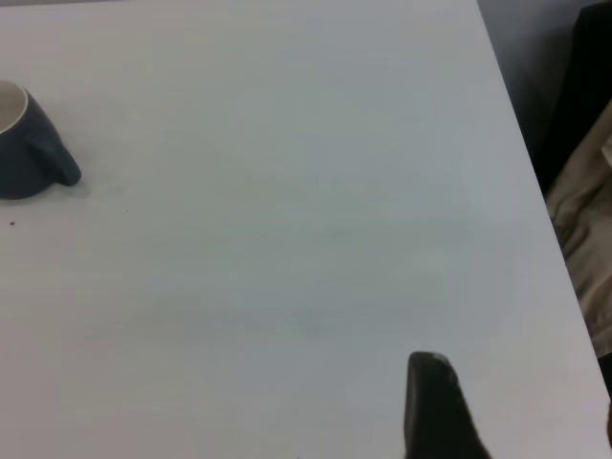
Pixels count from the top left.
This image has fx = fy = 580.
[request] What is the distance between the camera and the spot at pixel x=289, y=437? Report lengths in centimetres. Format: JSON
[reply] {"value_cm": 45.9}
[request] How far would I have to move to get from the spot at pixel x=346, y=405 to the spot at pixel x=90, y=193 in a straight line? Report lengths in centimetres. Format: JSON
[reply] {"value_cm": 33.0}
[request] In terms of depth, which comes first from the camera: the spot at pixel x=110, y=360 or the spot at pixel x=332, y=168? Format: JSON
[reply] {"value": "spot at pixel x=110, y=360"}
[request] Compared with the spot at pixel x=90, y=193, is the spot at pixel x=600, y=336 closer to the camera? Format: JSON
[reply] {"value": false}
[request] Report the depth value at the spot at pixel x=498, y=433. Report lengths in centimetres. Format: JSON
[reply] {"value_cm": 45.9}
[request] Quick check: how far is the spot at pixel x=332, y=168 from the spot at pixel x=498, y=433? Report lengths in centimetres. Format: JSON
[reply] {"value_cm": 29.4}
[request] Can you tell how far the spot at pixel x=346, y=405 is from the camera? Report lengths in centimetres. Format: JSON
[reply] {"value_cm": 47.2}
